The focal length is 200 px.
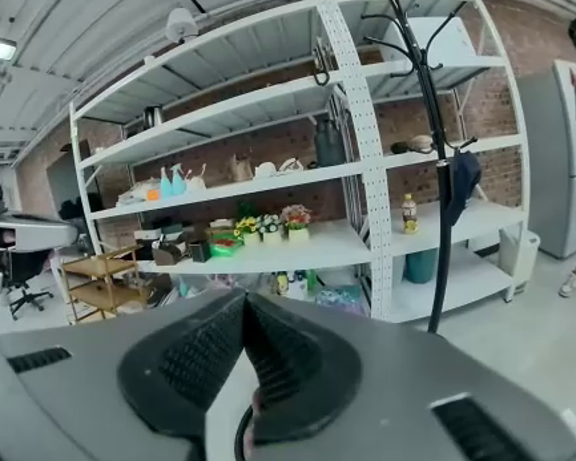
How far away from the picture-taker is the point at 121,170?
165.2 centimetres

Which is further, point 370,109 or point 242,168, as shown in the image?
point 242,168

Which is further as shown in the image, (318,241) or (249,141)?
(249,141)

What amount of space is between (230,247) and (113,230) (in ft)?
6.22

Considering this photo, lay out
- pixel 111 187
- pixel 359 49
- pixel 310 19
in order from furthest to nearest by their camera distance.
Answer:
1. pixel 111 187
2. pixel 359 49
3. pixel 310 19

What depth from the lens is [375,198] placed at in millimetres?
898

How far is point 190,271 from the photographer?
113.0 cm

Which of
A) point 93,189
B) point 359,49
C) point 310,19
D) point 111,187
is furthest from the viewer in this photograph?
point 111,187

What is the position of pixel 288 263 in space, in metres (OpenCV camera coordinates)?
(0.001, 0.170, 1.043)

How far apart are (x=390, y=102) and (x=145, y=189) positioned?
201.9 centimetres

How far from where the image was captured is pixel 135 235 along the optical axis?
1.57 meters

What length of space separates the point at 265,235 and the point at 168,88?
4.310ft

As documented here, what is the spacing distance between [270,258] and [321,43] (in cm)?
146.3

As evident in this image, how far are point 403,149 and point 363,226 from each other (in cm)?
44.5

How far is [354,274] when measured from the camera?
160.2cm

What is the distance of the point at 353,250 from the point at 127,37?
2.89m

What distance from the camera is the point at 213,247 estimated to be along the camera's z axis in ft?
3.92

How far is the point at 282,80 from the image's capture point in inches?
50.07

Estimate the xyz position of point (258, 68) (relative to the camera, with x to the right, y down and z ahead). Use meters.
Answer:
(-0.177, -1.211, 1.201)

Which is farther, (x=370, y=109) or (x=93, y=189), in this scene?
(x=93, y=189)

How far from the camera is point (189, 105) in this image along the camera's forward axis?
1.37m

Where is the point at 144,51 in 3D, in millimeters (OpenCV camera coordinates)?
(-1326, -1702, 1133)

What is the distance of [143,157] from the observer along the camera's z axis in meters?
1.41
